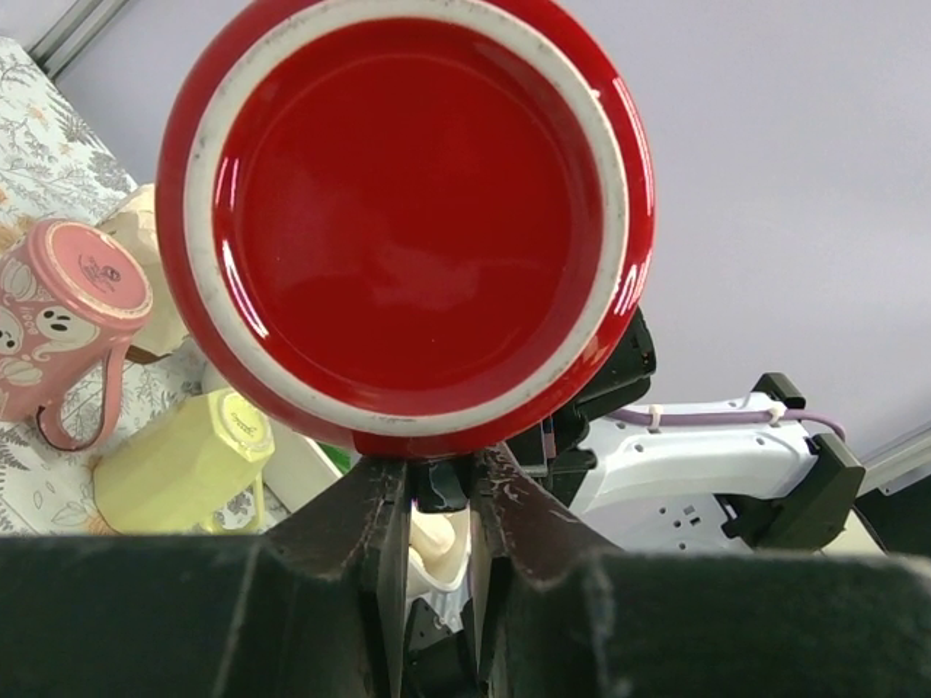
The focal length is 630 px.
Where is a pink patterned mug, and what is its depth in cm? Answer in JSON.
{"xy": [31, 342], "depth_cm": 37.3}
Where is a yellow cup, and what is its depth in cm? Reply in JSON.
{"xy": [184, 466], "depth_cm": 41.8}
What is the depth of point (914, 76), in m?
0.68
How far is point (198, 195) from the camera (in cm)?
9.7
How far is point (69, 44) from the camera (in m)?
0.73
